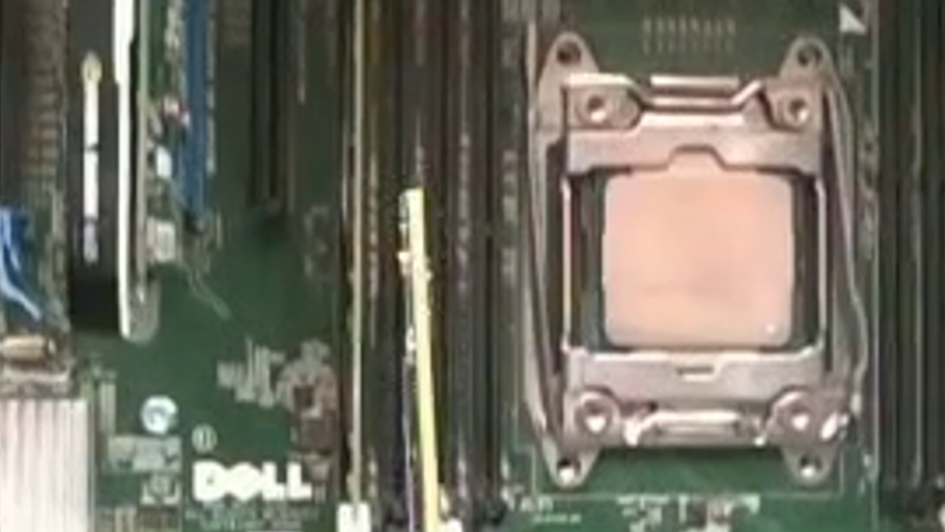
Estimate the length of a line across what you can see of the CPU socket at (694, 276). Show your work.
Real size ≈ 8.3 cm
Edge pixels: (694, 78), (694, 446)
Apparent size = 446 − 78 = 368 px
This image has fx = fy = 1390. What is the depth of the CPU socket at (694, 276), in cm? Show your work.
Distance from the camera = focal length × real size ÷ apparent size = 1390 × 8.3 ÷ 368 = 31.4 cm
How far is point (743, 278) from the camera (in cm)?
31.2
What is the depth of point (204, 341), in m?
0.32
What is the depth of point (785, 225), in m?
0.31
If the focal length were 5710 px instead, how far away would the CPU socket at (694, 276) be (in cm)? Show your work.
Distance from the camera = focal length × real size ÷ apparent size = 5710 × 8.3 ÷ 368 = 128.8 cm
